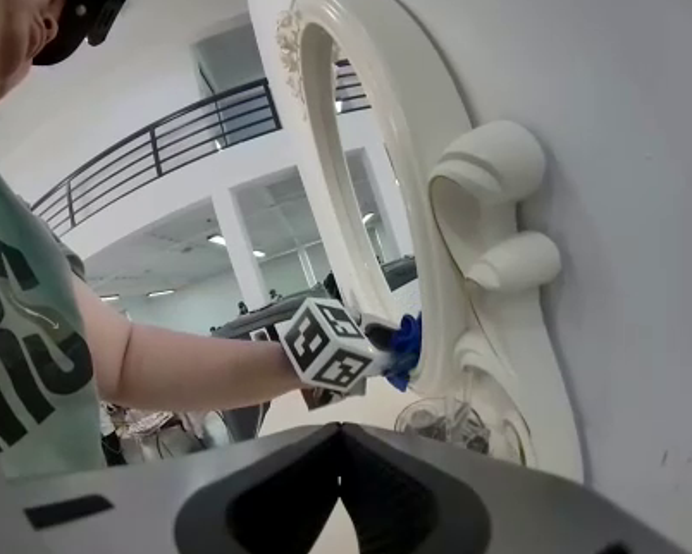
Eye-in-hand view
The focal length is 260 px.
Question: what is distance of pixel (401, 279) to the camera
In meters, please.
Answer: Approximately 1.157m.

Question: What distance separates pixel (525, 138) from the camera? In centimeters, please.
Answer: Its depth is about 10.6cm.

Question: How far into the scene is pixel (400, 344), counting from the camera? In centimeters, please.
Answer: Approximately 33.7cm.

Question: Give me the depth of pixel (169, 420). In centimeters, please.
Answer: 190.5cm, roughly.

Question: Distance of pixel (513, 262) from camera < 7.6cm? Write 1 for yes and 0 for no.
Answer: 0

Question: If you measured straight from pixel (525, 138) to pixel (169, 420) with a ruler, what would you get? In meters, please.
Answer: 2.842m

